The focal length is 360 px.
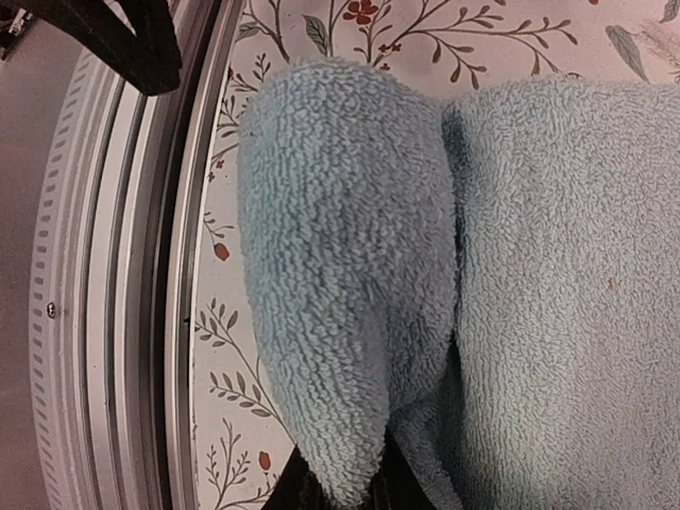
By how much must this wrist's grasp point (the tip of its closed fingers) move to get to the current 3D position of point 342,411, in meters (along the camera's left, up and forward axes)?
(0.001, 0.023, -0.030)

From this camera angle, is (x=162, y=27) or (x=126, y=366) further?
(x=126, y=366)

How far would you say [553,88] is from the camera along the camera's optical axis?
0.084m

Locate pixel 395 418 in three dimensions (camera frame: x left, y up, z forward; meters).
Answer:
(-0.014, -0.044, 0.088)

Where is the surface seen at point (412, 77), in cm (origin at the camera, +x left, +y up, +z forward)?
(-2.7, 6.7, 12.5)

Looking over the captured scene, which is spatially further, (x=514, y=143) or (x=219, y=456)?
(x=219, y=456)

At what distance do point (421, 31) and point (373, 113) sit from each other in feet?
0.277

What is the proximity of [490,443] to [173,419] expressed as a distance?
6.23 inches

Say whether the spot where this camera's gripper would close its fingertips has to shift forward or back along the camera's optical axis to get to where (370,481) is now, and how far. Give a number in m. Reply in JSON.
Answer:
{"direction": "back", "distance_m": 0.031}

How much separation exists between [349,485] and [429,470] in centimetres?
3.9

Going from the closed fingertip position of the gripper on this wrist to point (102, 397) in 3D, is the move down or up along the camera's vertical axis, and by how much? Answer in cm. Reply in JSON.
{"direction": "down", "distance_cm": 2.9}

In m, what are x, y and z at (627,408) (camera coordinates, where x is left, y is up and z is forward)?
(-0.084, -0.046, 0.076)

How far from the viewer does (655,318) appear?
0.075 m

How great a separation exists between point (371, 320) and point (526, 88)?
0.259 feet

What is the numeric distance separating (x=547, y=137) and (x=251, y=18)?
0.501 ft

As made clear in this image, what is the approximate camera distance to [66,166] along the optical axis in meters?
0.193

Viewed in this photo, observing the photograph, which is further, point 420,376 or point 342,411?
point 420,376

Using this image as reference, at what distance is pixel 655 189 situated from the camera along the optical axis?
7.6 cm

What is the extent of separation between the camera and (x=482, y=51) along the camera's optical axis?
117 millimetres

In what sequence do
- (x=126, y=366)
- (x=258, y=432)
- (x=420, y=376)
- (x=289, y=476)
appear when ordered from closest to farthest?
(x=289, y=476)
(x=420, y=376)
(x=258, y=432)
(x=126, y=366)

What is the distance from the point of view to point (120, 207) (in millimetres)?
169

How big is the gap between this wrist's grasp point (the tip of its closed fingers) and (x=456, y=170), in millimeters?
81

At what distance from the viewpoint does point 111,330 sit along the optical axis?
6.39 inches

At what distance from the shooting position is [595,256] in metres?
0.084

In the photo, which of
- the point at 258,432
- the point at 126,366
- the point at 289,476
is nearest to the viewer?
the point at 289,476

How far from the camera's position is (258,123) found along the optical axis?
0.245ft

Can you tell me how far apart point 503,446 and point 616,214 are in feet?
0.237
